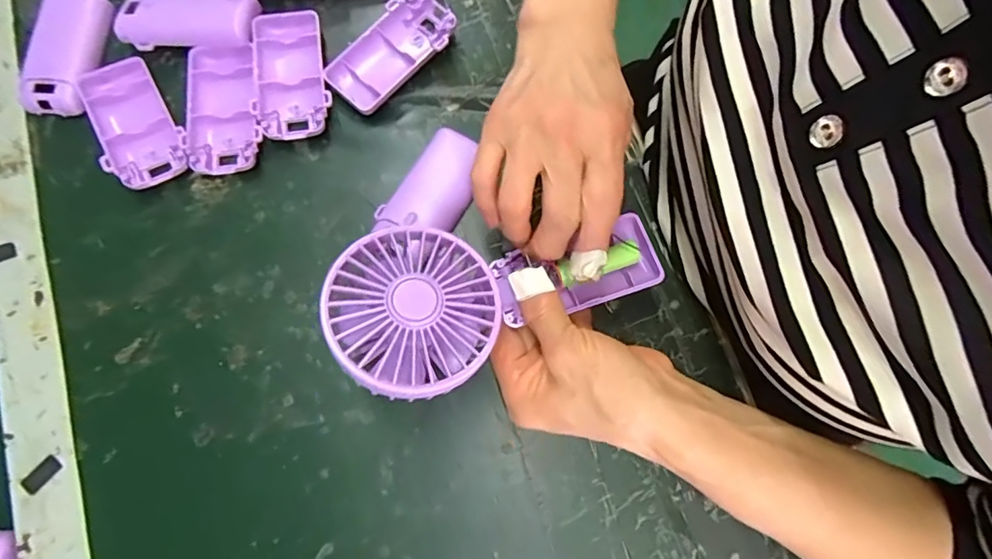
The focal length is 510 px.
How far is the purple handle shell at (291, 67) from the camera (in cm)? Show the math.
Edge pixels: (283, 13), (298, 139)
Physical size ~ 8.7 cm
Apparent size = sqrt((298 - 283)**2 + (139 - 13)**2) = 127 px
Distance = focal length * physical size / apparent size = 510 * 8.7 / 127 = 34.9 cm
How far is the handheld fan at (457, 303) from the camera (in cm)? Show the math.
Edge pixels: (340, 364), (633, 214)
Physical size ~ 17.5 cm
Apparent size = sqrt((633 - 340)**2 + (364 - 214)**2) = 329 px
Distance = focal length * physical size / apparent size = 510 * 17.5 / 329 = 27.1 cm
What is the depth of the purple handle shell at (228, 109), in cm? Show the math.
Edge pixels: (220, 46), (224, 175)
Physical size ~ 8.7 cm
Apparent size = sqrt((224 - 220)**2 + (175 - 46)**2) = 129 px
Distance = focal length * physical size / apparent size = 510 * 8.7 / 129 = 34.4 cm
